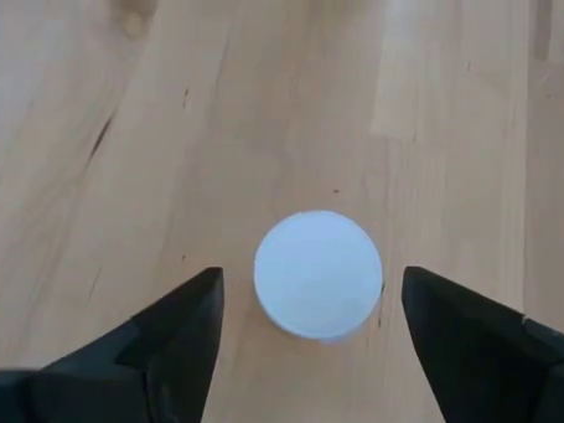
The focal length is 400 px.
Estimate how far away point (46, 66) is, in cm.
22.8
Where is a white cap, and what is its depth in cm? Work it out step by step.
Location: (317, 273)
Edge pixels: (253, 276), (382, 276)
Size in pixels = 382 - 253 = 129 px
Actual size: about 4.4 cm
Distance from the camera = focal length * actual size / size in pixels = 400 * 4.4 / 129 = 13.6 cm
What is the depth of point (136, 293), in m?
0.194
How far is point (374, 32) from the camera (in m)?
0.252
